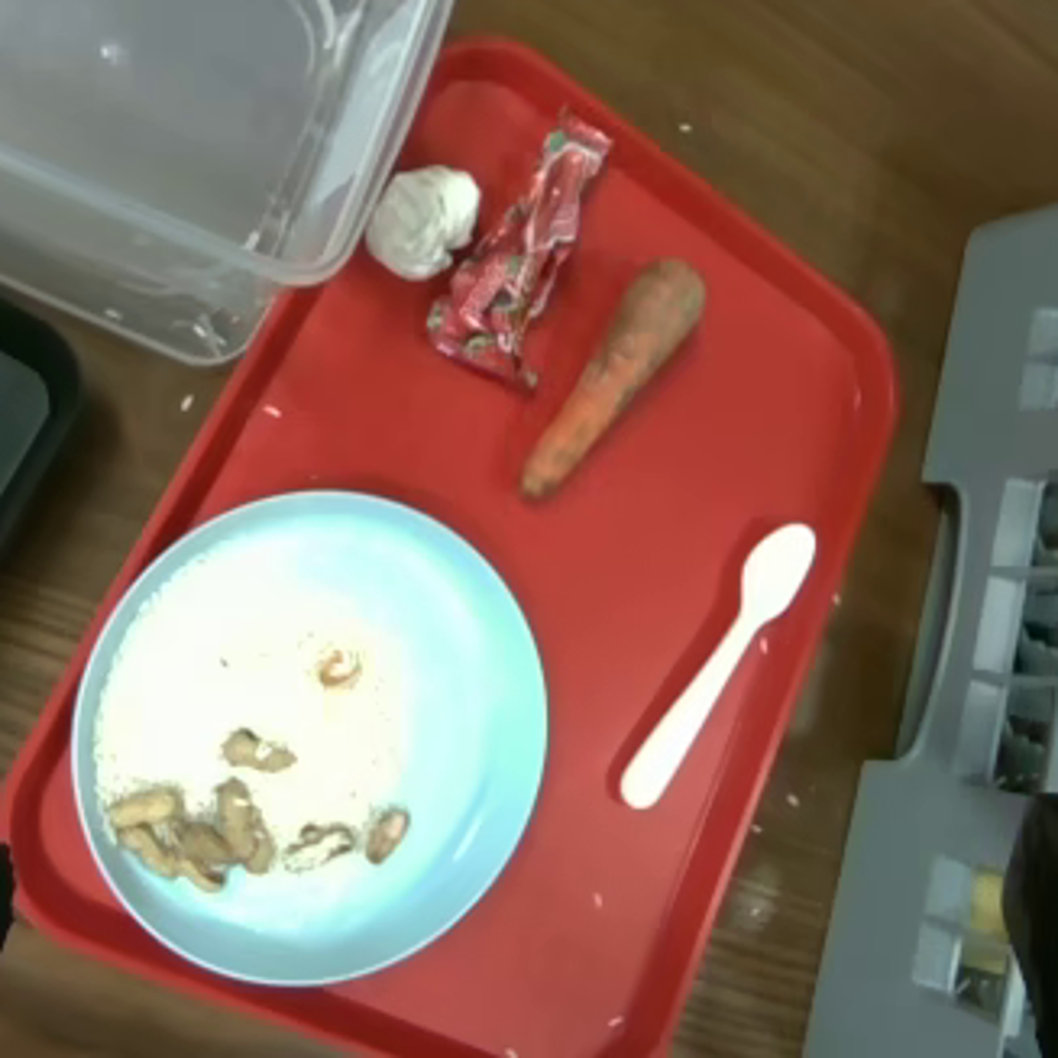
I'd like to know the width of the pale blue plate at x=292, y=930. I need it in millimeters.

It measures about 182 millimeters.

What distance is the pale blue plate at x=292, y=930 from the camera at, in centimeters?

I'd say 39.7 centimeters.

